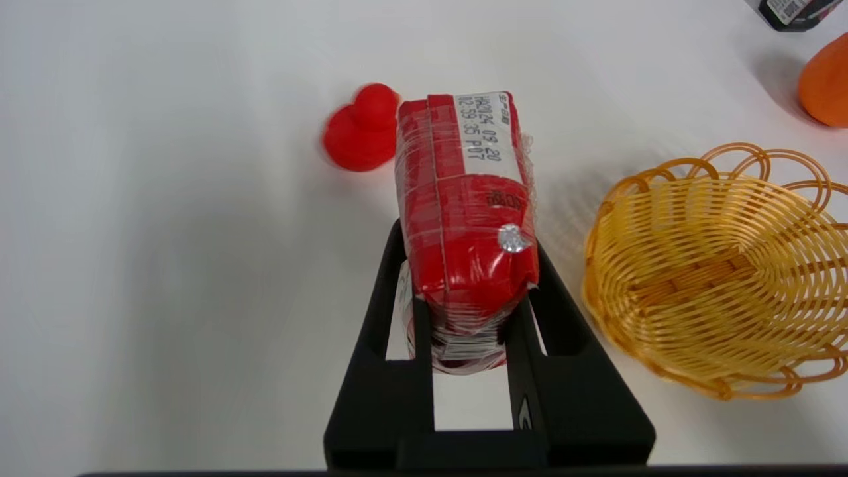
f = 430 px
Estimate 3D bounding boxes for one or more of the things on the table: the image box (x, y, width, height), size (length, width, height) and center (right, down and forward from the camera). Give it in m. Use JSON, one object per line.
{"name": "red plastic object", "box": [322, 83, 77, 89], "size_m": [0.041, 0.037, 0.040], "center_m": [-0.037, -0.060, 0.249]}

